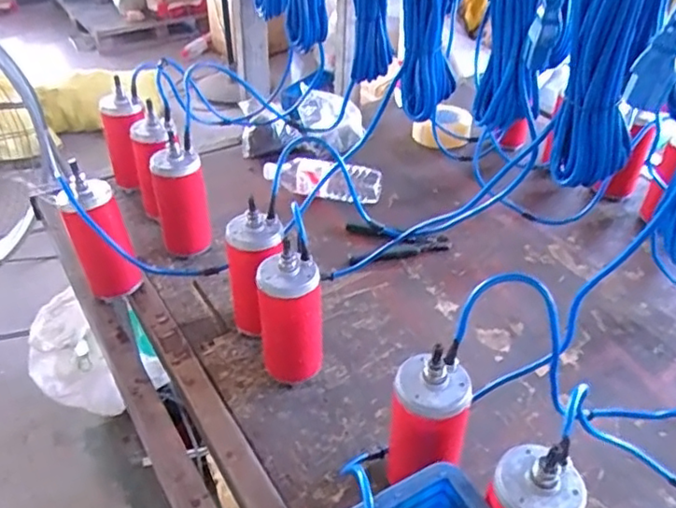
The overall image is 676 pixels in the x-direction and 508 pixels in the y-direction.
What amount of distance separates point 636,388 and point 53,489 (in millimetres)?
1353

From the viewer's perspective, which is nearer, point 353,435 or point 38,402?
point 353,435

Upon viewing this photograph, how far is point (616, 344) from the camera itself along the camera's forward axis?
84.4 cm

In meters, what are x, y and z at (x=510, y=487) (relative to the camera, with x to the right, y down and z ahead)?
(0.142, 0.193, 0.499)

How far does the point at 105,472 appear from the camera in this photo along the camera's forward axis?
5.022 ft

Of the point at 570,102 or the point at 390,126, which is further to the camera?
the point at 390,126

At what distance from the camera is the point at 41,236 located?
1997mm

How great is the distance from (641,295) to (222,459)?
0.664 meters

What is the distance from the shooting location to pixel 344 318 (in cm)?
89.3

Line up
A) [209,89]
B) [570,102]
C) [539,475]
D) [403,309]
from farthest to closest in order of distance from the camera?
[209,89] > [403,309] > [570,102] > [539,475]

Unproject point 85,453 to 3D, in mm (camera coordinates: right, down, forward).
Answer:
(-657, 519, 1573)

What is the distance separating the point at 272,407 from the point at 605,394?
16.99 inches

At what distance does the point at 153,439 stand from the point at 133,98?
0.569m

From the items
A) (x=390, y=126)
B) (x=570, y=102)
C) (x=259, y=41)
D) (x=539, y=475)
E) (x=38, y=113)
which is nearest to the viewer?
(x=539, y=475)

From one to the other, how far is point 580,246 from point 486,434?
1.403 ft

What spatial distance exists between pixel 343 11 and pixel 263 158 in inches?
12.58

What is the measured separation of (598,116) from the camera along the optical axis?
550 mm

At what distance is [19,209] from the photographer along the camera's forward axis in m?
1.767

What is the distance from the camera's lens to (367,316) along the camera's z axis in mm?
898

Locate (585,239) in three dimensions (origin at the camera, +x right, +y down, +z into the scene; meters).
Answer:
(0.420, -0.025, 1.024)

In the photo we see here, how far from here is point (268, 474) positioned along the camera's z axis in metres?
0.696

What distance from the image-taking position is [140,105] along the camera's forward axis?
3.306 feet

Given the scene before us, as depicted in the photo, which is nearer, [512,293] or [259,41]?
[512,293]
